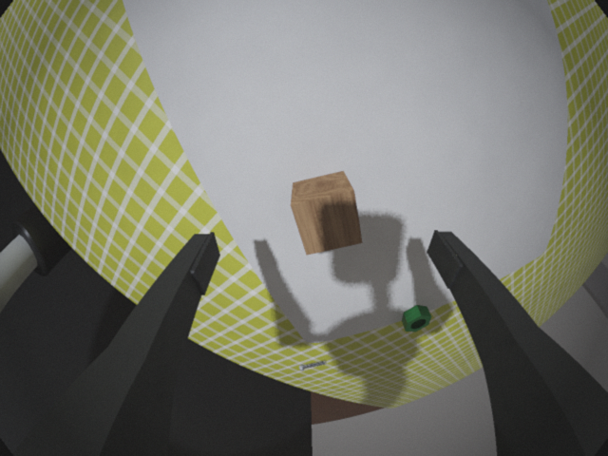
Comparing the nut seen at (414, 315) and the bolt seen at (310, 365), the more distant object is the bolt.
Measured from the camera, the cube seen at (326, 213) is 10.7 cm away.
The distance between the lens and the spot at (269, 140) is 11.6 cm.
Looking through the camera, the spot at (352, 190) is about 10.1 cm away.
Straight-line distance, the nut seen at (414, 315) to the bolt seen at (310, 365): 14.0 cm.
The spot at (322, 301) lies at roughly 18.4 cm from the camera.
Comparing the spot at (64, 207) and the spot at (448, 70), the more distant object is the spot at (64, 207).
